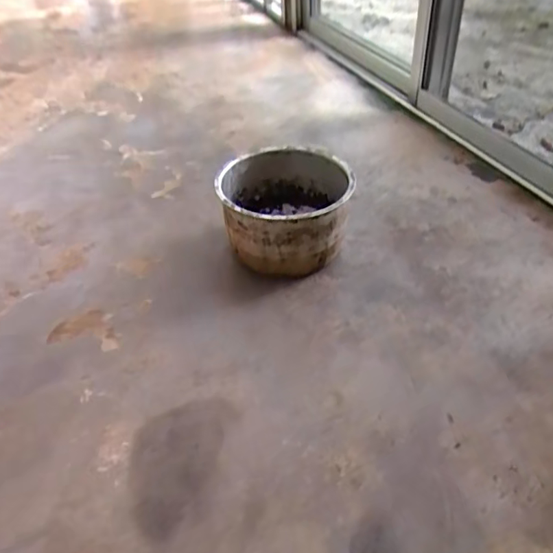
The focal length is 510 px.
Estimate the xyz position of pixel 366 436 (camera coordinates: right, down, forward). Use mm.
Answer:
(107, 189, 597)

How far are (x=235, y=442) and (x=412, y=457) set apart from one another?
205mm

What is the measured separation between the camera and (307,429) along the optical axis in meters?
0.61

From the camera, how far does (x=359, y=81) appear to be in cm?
138.2

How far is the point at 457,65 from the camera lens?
147.5 centimetres

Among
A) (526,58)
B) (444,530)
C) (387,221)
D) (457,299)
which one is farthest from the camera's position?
(526,58)

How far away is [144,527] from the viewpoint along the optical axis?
540 millimetres

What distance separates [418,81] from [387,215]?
47.1 cm

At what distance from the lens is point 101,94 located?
1.43 metres

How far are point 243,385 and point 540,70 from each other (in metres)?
1.44

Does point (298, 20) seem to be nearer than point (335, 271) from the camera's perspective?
No

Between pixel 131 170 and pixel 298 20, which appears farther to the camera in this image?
pixel 298 20

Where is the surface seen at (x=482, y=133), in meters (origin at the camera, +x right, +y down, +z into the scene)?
(0.460, -0.319, 1.128)

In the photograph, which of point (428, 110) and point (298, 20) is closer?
point (428, 110)

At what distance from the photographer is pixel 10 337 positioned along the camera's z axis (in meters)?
0.74

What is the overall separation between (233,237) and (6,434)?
1.325ft

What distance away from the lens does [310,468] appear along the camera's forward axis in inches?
22.50

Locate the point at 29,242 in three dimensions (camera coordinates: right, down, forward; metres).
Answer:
(-0.457, -0.063, 0.933)

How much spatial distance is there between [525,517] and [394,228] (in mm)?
509

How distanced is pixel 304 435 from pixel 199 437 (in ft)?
0.42

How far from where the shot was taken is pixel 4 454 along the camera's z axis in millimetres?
605

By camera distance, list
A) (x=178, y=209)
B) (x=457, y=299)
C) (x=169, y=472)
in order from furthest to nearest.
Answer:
(x=178, y=209)
(x=457, y=299)
(x=169, y=472)

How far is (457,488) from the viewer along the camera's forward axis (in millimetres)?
548
